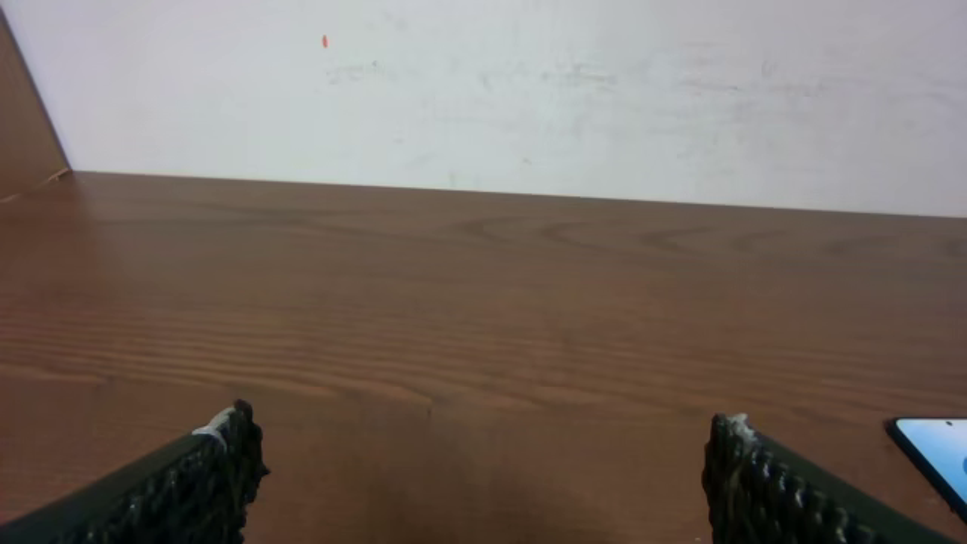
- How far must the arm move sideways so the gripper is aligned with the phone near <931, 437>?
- Estimate: 27.1 cm right.
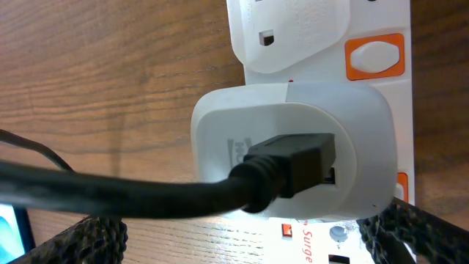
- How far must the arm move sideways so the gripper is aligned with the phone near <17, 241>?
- Estimate: 23.8 cm left.
